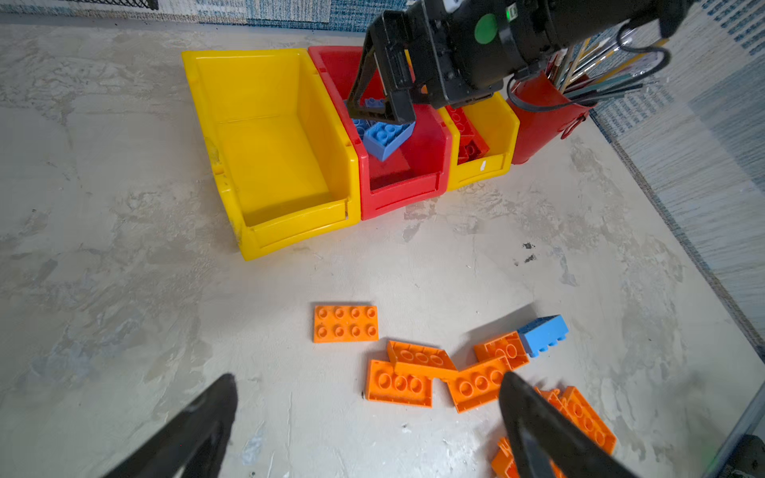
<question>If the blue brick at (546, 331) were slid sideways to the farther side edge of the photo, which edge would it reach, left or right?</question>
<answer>left</answer>
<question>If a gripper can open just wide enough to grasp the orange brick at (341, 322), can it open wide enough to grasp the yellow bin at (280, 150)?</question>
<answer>no</answer>
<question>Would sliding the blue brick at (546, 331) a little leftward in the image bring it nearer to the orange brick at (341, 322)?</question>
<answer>yes</answer>
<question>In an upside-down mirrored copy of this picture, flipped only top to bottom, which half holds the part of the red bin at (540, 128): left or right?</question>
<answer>right</answer>
